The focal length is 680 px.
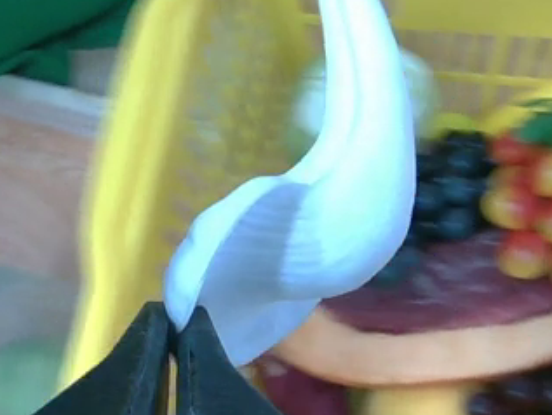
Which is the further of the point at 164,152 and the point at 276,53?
the point at 276,53

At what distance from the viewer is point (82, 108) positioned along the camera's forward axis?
1.663 feet

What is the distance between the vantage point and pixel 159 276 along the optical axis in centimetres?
29.6

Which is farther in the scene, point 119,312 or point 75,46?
point 75,46

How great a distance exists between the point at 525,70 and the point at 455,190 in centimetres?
11.0

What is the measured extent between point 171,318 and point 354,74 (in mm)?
63

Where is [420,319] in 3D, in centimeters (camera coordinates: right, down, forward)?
(7.7, 6.1, 37.3)

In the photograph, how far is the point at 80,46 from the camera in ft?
1.893

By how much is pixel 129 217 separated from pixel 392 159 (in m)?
0.156

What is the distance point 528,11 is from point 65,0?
0.332 m

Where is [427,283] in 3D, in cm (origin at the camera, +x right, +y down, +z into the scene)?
(8.2, 4.2, 37.8)

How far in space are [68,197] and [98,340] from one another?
1.027 feet

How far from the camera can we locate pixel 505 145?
39.7 centimetres

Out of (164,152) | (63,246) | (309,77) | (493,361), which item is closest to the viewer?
(164,152)

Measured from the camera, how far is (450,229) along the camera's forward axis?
38.1 cm

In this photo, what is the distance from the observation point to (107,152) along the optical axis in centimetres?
27.8

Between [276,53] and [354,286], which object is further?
[276,53]

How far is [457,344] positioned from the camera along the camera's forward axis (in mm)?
367

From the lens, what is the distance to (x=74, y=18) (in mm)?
540

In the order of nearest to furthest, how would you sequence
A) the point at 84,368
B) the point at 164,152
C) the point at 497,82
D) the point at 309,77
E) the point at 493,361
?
the point at 84,368 → the point at 164,152 → the point at 493,361 → the point at 309,77 → the point at 497,82

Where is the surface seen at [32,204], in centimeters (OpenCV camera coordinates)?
(-20.1, -0.2, 54.2)

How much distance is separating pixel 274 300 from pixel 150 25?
0.183 m

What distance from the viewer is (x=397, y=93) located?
144 millimetres
